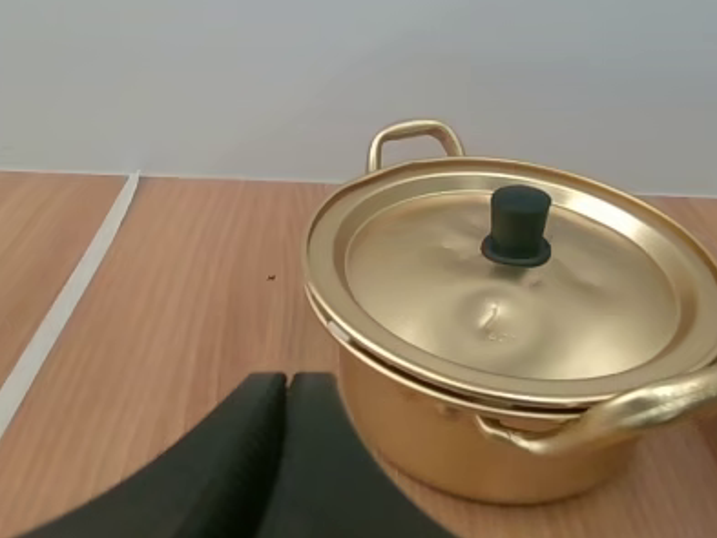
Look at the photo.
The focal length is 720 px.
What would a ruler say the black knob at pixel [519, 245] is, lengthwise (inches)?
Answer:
1.2 in
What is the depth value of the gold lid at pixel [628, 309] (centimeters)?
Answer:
26.4 cm
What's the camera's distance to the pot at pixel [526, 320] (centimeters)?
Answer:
25.5 cm
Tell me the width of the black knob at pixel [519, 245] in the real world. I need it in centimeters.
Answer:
2.0 cm
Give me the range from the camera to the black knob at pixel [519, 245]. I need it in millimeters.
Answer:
275 mm
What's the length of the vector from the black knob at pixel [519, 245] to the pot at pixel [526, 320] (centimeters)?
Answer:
3.3 cm
